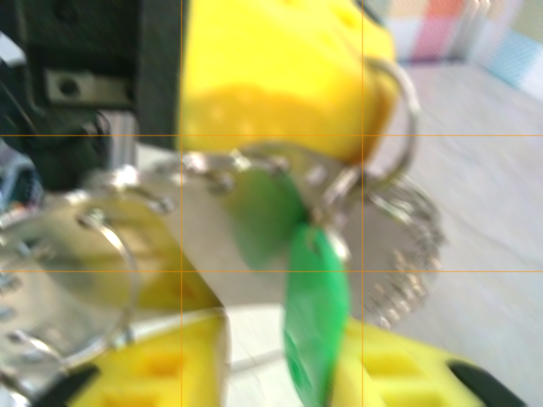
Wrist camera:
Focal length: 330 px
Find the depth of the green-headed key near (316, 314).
71 mm.

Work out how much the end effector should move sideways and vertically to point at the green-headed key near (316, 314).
Move the gripper 9 mm to the right and 20 mm up.

